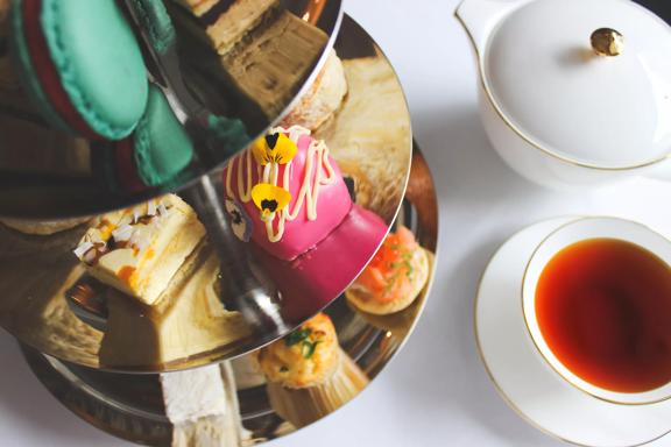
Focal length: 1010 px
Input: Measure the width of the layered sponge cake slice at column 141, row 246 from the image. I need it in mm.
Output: 35 mm
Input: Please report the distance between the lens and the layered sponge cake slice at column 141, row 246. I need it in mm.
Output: 394 mm
